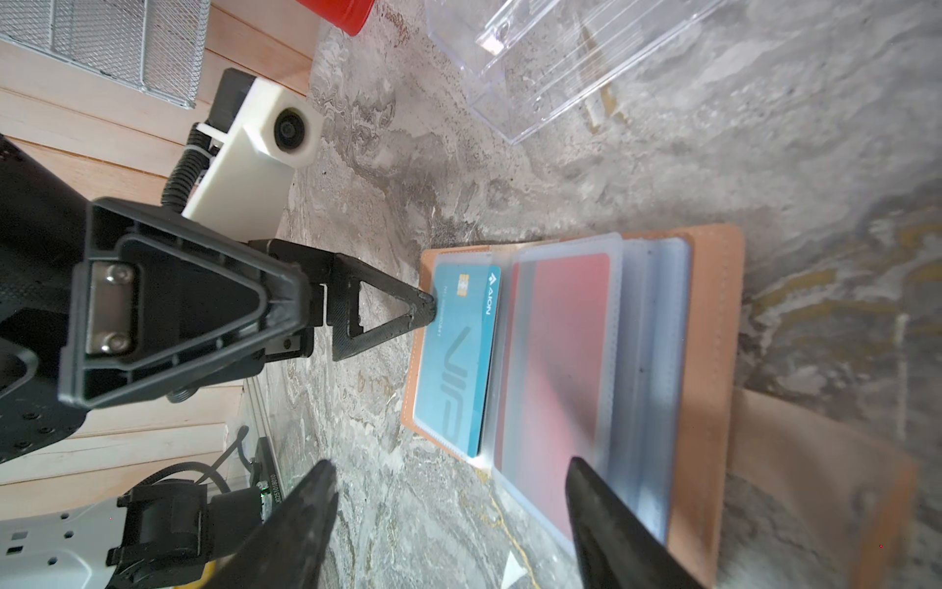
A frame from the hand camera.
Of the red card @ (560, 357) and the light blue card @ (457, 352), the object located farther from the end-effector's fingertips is the light blue card.
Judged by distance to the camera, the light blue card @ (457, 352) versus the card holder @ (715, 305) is farther.
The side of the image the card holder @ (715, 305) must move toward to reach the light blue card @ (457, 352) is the left.
